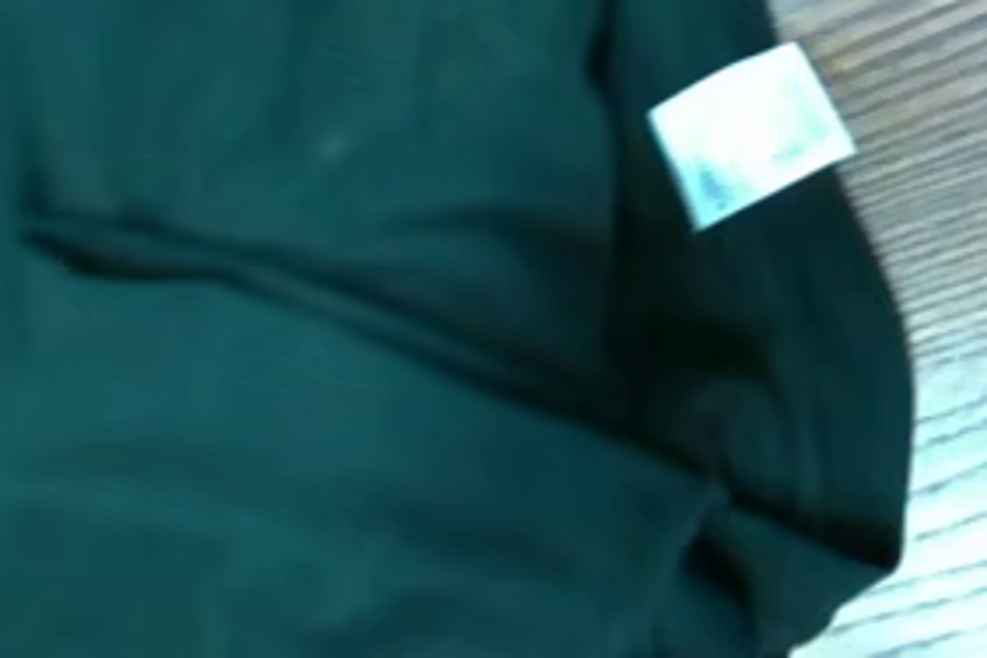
[INFO] the white tag width estimate (centimetres): 3
[INFO] depth of the white tag (centimetres): 23
